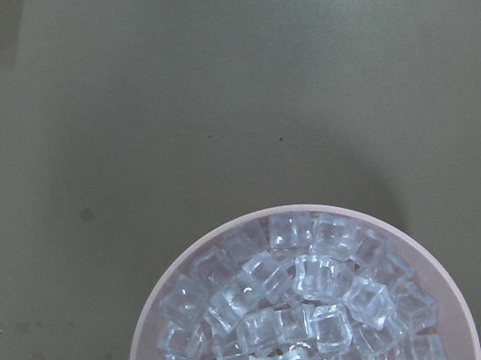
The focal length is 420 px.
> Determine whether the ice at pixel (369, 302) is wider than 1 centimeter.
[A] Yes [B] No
A
